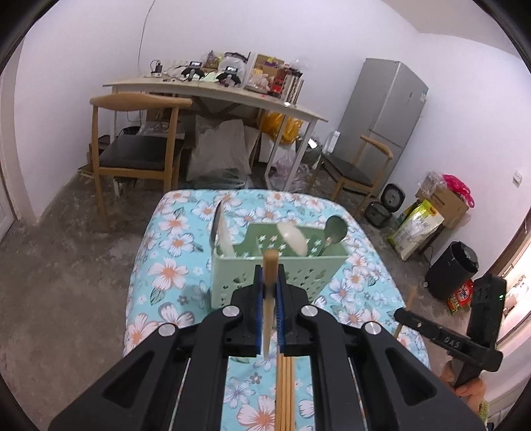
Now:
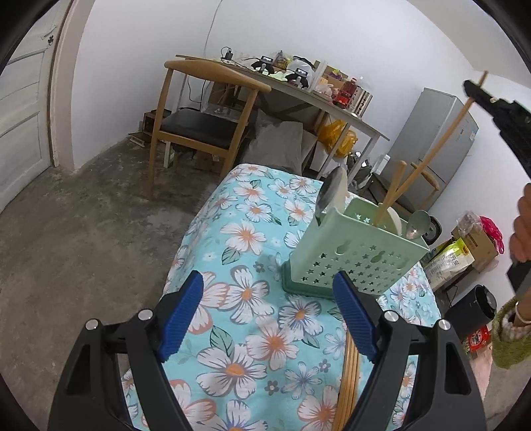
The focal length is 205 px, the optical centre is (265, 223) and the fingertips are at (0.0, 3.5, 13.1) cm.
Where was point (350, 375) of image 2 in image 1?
[285, 385]
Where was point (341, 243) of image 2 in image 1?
[235, 276]
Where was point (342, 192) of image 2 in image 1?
[224, 230]
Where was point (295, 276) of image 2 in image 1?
[214, 303]
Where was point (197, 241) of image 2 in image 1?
[135, 282]
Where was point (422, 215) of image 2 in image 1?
[333, 221]
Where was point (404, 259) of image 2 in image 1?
[319, 271]
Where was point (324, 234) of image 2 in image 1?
[215, 273]
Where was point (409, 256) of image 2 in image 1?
[324, 267]
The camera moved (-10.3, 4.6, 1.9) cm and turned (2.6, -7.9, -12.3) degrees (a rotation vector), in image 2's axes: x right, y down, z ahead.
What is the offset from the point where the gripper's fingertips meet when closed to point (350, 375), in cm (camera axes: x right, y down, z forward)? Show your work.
Same point in image 1: (285, 385)
Lens distortion: too large to triangulate
Depth ≈ 19.1 cm
Right of the camera ≈ 10.9 cm
Down from the camera ≈ 19.4 cm
From the fingertips = (right, down, depth) − fingertips = (10.9, 19.4, 19.1) − (0.0, 3.5, 13.1) = (10.9, 15.9, 6.0) cm
Would closing now pinch that exact spot? no
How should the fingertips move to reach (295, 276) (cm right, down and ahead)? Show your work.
Same point in image 1: (214, 303)
Lens distortion: too large to triangulate
Depth ≈ 26.1 cm
Right of the camera ≈ 4.0 cm
Down from the camera ≈ 6.9 cm
From the fingertips = (right, down, depth) − fingertips = (4.0, 6.9, 26.1) − (0.0, 3.5, 13.1) = (4.0, 3.4, 13.0) cm
Would closing now pinch that exact spot? no
